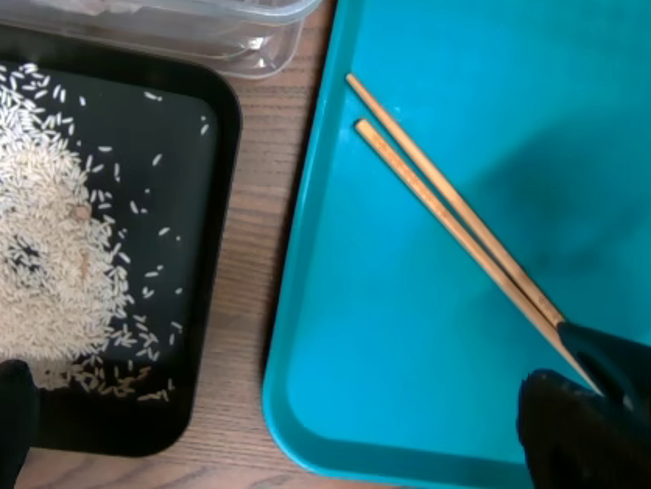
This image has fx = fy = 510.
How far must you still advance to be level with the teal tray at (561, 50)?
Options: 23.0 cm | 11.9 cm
23.0 cm

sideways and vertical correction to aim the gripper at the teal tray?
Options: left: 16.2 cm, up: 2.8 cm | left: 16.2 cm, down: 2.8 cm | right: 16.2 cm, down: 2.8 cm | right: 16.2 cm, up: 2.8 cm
right: 16.2 cm, up: 2.8 cm

